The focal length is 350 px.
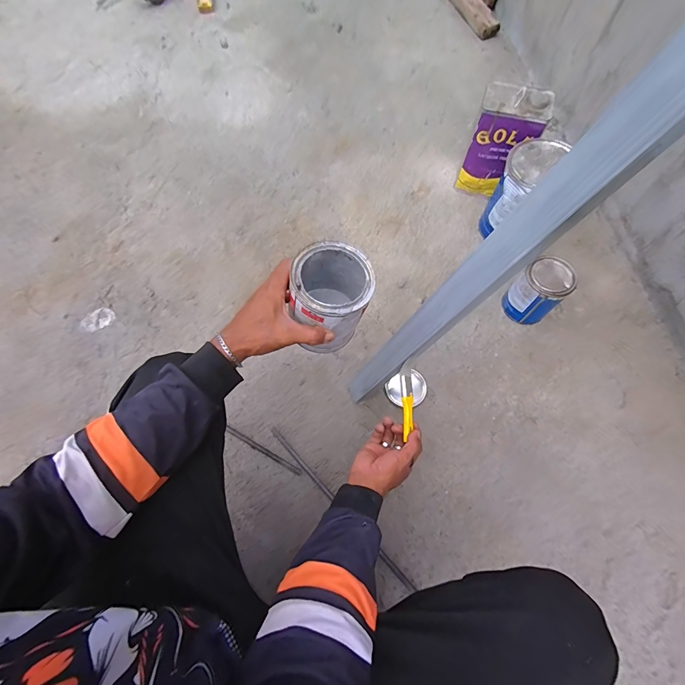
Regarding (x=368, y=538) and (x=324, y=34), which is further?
(x=324, y=34)

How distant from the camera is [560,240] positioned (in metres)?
0.920

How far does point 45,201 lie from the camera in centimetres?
105.7

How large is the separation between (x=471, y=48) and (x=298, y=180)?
0.840 meters

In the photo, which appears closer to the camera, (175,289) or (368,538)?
(368,538)

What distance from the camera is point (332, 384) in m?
0.793

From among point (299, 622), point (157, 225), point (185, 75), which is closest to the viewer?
point (299, 622)

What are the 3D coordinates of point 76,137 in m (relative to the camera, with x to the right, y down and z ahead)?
(-0.853, -0.656, 1.113)

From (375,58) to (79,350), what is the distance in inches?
51.16

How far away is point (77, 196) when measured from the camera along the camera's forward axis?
1.039 meters

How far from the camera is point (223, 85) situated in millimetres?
1169

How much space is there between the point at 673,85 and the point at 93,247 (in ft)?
3.829

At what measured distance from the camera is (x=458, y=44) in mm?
1231

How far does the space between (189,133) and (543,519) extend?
1392 millimetres

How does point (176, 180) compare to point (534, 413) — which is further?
point (176, 180)

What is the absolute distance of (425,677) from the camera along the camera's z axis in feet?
1.059

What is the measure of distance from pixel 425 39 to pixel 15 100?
1.452 m

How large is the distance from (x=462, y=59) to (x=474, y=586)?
152.9 centimetres

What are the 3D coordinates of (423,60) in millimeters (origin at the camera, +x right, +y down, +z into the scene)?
(280, -979, 1208)

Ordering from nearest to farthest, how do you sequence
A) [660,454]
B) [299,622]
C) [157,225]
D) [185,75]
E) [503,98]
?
[299,622] < [660,454] < [503,98] < [157,225] < [185,75]

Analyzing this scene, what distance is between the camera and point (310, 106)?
114.3 cm

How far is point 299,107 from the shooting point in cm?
112.9

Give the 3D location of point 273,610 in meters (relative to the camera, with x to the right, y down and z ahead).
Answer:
(-0.071, 0.278, 0.360)
